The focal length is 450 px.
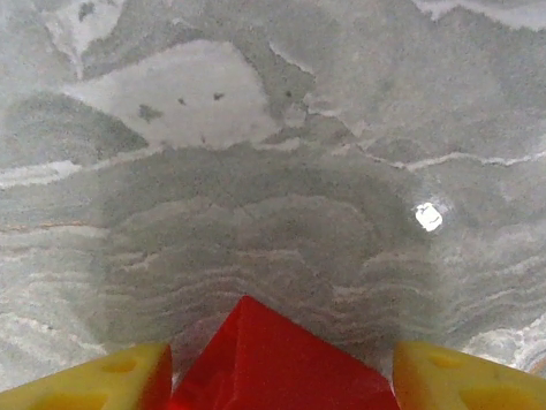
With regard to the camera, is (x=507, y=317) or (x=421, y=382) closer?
(x=421, y=382)

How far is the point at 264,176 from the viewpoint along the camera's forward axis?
0.09 meters

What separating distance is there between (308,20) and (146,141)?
0.04 meters

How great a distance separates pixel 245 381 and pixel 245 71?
5.3cm

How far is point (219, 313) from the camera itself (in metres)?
0.10

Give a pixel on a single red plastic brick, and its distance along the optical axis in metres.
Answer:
(277,395), 0.075 metres

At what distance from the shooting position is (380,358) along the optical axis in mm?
100

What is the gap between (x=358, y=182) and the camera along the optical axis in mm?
88

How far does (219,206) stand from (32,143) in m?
0.04

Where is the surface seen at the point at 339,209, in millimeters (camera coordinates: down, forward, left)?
(1, 90, -13)

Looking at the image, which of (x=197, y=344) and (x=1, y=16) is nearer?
(x=1, y=16)

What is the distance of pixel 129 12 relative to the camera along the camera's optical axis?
3.04 inches

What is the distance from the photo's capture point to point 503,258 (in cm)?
9.5

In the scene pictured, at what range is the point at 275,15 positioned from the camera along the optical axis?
0.08 metres

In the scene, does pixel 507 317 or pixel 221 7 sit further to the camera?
pixel 507 317

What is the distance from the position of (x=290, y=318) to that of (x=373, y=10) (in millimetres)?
63

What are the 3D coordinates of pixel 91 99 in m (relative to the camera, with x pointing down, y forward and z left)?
(-0.019, 0.081, 0.033)

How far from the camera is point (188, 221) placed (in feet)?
0.29
